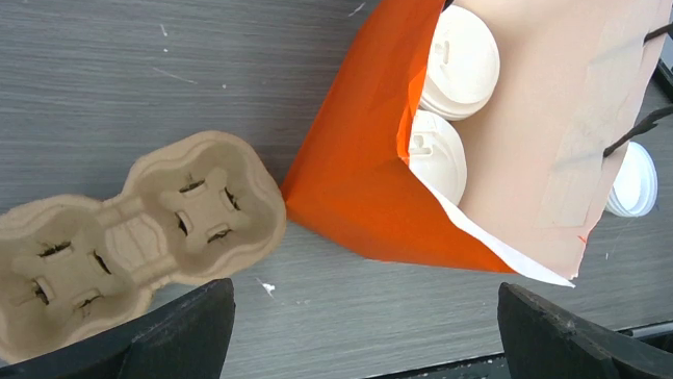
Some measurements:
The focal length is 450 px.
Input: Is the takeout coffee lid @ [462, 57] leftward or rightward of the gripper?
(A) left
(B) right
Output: B
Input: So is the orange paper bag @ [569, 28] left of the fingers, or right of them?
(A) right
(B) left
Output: A
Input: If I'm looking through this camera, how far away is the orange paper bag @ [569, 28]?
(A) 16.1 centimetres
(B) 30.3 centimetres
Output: B
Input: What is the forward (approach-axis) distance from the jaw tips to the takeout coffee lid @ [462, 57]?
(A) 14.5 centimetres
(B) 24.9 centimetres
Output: B
